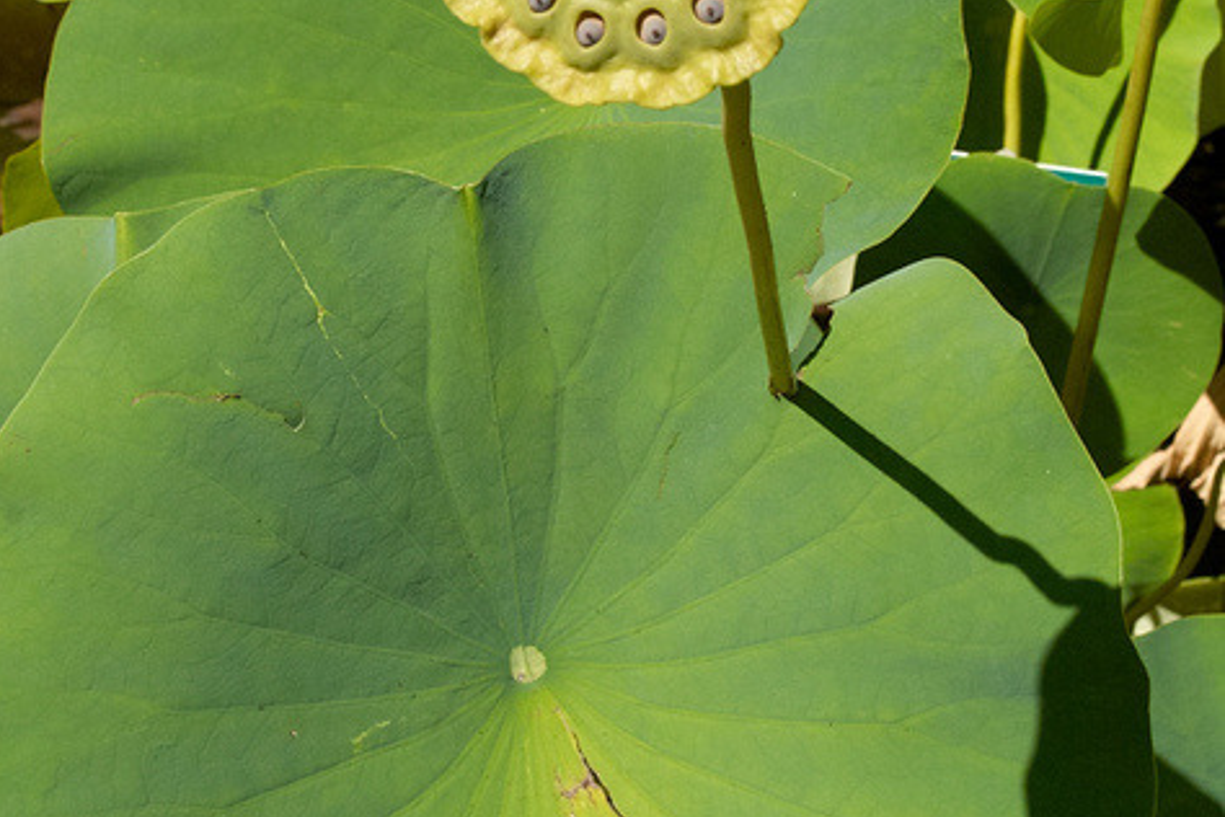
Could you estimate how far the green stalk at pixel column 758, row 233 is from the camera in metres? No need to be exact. 0.54 metres
